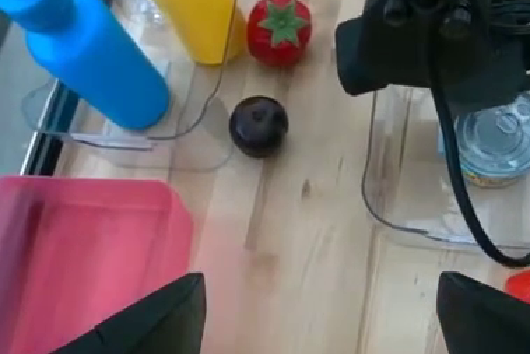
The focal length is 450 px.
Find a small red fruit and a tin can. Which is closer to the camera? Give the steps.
Small red fruit: at (277, 31), depth ≈ 42.4 cm
Tin can: at (505, 133), depth ≈ 38.4 cm
Compare the depths: 38.4 < 42.4
Closer to the camera: tin can
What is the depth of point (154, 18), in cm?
51.8
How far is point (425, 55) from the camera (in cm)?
22.4
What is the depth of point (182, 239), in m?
0.430
